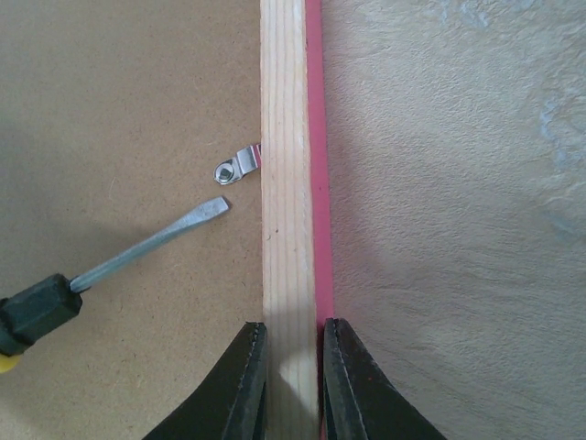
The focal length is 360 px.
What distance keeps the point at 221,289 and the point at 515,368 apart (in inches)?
3.23

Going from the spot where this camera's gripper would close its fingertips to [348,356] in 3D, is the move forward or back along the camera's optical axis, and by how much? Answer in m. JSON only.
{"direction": "back", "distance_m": 0.025}

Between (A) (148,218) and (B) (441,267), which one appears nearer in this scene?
(B) (441,267)

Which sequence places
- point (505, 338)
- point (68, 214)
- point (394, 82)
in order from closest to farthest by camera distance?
1. point (505, 338)
2. point (394, 82)
3. point (68, 214)

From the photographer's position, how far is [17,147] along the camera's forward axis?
0.486 ft

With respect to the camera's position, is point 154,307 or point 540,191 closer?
point 540,191

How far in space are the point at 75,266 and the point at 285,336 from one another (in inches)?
3.47

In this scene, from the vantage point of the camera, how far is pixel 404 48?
111 millimetres

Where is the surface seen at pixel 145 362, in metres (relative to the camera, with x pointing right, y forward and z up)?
(-0.047, 0.113, -0.046)

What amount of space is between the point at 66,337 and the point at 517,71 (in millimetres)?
167

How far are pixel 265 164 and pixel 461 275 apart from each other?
61 mm

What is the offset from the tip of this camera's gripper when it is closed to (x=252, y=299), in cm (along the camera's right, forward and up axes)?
(-1.3, 1.2, 0.9)

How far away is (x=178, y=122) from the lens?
123mm

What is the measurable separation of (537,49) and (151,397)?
152 millimetres

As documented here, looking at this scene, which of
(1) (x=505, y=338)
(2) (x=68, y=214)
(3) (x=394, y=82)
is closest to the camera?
(1) (x=505, y=338)

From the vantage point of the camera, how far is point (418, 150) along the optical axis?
0.343 ft

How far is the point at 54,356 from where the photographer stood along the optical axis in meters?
0.125

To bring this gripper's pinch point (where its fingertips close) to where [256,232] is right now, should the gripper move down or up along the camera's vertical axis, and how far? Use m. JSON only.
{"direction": "up", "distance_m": 0.029}

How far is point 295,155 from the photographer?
9.6 centimetres

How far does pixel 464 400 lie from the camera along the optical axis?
0.091m

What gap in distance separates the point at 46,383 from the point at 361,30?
0.162 metres

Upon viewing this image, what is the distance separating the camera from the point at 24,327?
88 mm

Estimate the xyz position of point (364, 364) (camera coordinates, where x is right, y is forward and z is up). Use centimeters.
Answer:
(1.3, 6.7, -2.8)

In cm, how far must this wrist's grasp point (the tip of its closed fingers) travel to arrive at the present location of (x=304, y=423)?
2.0

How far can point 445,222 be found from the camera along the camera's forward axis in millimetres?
99

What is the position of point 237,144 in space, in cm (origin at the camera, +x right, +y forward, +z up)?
(-1.8, 11.5, 2.4)
